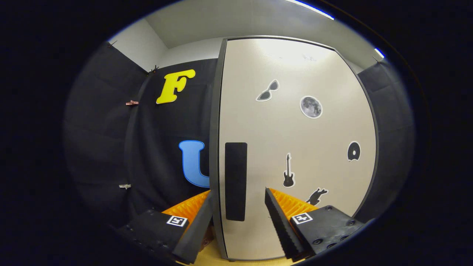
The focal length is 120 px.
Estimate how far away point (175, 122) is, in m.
0.664
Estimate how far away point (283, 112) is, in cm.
18.1
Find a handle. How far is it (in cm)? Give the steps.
Location: (235, 181)
Edges: (224, 181), (246, 181)
Size in pixels = 246 - 224 = 22 px
Actual size ~ 3.3 cm
Distance from the camera = focal length * actual size / size in pixels = 120 * 3.3 / 22 = 18.0 cm
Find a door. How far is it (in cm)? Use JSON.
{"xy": [295, 148], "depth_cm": 17.0}
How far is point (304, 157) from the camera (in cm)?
16.5
